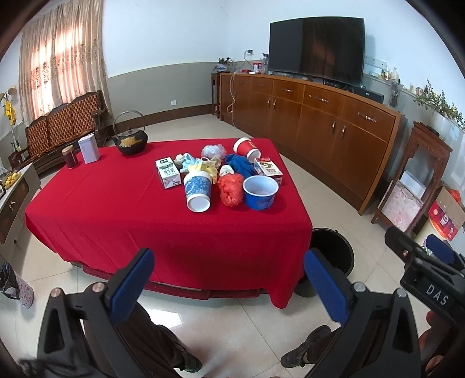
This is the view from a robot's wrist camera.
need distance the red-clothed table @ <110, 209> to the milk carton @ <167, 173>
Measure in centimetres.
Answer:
20.0 cm
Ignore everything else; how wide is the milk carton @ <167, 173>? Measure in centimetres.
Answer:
5.6 cm
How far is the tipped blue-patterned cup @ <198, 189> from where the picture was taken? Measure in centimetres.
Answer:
40.1 cm
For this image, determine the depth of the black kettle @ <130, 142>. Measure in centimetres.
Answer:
64.3 cm
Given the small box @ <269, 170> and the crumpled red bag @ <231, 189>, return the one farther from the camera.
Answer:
the small box
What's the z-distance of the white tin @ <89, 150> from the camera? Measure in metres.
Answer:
0.634 m
